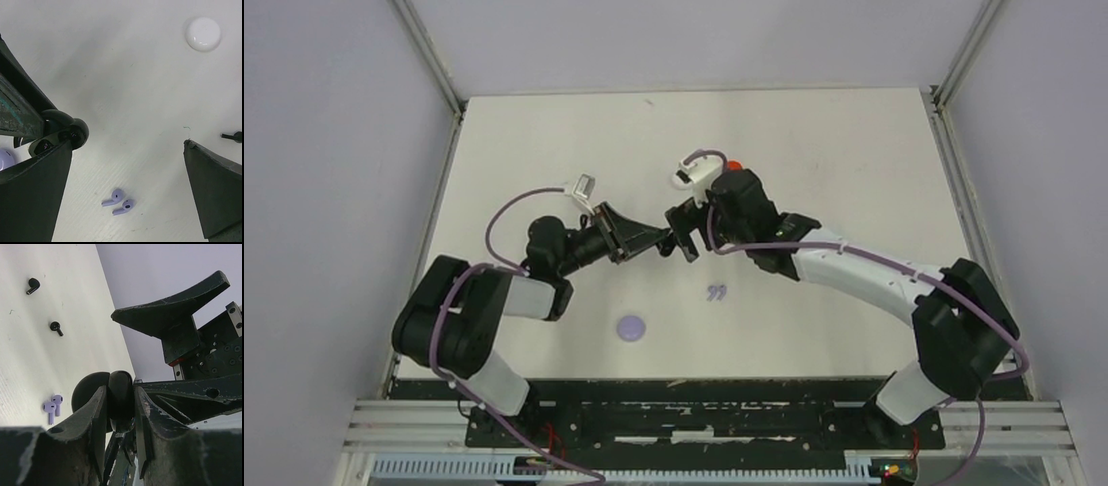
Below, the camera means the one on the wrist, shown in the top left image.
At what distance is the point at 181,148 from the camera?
0.906 ft

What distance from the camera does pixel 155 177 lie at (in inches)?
10.78

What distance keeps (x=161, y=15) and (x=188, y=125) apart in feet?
0.571

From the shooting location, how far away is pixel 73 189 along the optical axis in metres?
0.279

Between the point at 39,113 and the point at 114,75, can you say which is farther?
the point at 114,75

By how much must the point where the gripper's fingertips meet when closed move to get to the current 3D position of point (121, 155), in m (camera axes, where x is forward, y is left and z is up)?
(0.131, 0.005, -0.031)

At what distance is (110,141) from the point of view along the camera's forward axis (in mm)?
283

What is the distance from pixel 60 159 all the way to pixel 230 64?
0.279m

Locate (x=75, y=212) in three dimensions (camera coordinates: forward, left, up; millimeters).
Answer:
(275, 63, -127)

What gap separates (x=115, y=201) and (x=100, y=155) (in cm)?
6.4

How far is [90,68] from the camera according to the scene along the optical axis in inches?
11.69

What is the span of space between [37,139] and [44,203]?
0.046 meters

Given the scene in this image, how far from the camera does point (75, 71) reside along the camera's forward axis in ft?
0.977

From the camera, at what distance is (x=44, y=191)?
103mm

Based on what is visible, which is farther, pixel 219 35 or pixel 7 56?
pixel 219 35

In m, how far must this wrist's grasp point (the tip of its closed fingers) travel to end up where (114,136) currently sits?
0.135

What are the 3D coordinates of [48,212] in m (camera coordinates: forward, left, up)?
(0.108, 0.039, -0.050)

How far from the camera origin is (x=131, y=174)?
27.6cm

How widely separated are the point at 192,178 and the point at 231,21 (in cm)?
27.9

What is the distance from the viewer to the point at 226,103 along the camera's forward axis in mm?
279

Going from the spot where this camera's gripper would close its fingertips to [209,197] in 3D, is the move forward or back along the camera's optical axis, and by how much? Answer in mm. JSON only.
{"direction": "back", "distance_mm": 48}

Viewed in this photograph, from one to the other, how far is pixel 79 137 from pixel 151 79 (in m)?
0.178

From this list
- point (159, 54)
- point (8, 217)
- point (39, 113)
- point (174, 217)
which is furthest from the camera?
point (159, 54)

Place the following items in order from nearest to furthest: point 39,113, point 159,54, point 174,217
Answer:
point 39,113 → point 174,217 → point 159,54

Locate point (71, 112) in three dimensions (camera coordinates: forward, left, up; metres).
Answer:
(0.291, 0.072, 0.012)

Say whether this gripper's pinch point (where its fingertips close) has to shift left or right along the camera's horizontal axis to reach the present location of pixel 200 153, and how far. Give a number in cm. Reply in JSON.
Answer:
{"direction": "right", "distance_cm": 4.2}
